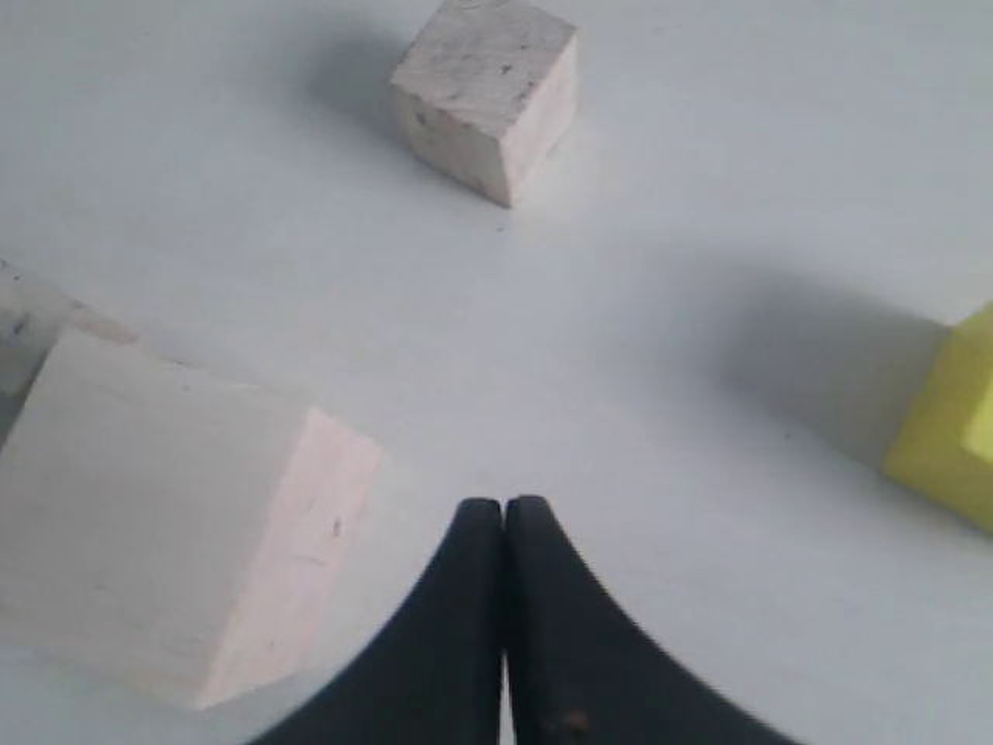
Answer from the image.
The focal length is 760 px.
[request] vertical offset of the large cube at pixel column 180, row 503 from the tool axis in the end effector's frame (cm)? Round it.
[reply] down 4
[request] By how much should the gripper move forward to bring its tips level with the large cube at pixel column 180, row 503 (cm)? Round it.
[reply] 8
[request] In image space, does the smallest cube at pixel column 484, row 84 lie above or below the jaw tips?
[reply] above
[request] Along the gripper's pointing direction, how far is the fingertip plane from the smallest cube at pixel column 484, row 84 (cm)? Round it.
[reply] 18
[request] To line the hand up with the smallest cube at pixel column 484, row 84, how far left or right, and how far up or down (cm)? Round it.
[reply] left 0; up 6
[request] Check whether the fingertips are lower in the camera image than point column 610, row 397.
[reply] yes
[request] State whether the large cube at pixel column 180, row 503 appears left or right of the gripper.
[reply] left
